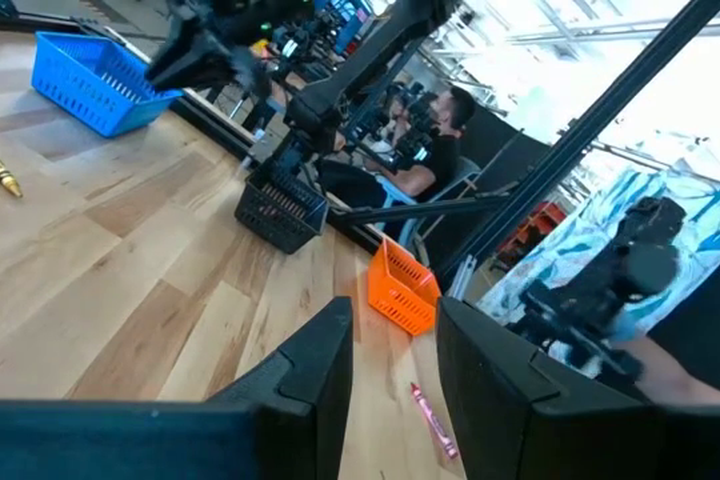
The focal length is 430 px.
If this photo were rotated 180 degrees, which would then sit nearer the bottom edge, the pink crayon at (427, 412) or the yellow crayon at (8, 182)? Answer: The yellow crayon
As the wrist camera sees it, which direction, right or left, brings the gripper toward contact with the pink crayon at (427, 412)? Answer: Right
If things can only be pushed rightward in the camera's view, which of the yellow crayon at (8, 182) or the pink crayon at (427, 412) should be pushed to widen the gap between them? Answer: The pink crayon
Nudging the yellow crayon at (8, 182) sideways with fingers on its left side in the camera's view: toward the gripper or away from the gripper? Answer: Toward the gripper
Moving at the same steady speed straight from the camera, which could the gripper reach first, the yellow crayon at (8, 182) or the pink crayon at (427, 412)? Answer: The yellow crayon
